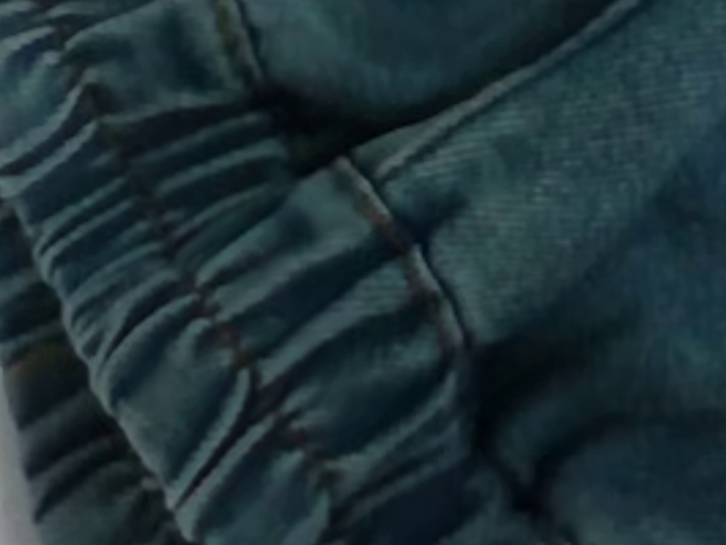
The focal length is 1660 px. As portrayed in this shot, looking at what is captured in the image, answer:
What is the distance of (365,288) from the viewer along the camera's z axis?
0.235m

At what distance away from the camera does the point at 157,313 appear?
0.766ft

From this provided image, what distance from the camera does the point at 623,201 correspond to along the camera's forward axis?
240mm

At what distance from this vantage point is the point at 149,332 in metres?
0.233

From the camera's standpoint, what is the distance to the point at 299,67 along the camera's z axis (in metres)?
0.246

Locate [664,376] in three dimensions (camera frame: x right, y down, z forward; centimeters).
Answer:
(4.1, 1.4, 24.0)

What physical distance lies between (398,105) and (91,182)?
0.153 feet

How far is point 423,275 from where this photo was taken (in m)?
0.236

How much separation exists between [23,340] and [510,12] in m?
0.088

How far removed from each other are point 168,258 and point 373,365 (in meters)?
0.033

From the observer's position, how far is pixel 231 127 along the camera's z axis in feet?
0.800

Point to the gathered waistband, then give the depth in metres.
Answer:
(209,316), 0.233 metres

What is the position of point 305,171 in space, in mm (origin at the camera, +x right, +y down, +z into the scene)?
(-8, -15, 245)

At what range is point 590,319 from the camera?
241mm

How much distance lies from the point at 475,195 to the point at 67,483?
7.3 cm
